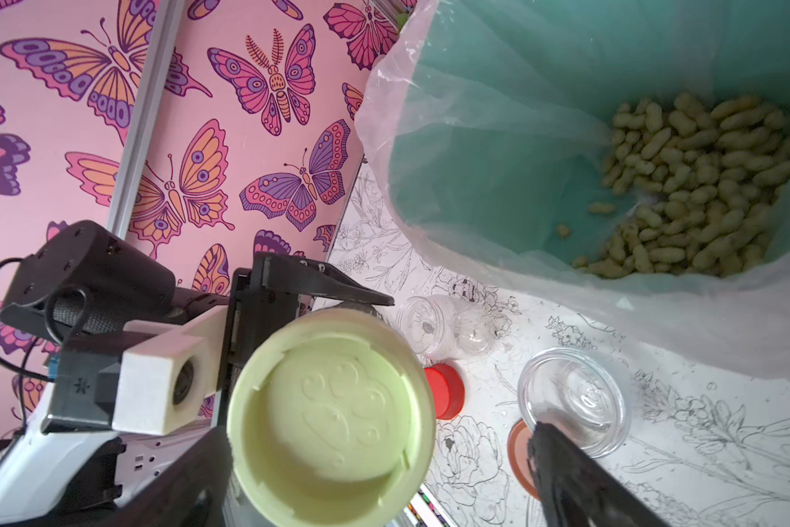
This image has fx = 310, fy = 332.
how far forward along the gripper's pointing direction is the lid at (333, 424) relative to the finger tips
Measure in cm. Leave out the unit.
1.9
hand lined up w/ the lid at (333, 424) to within 5 cm?
Yes
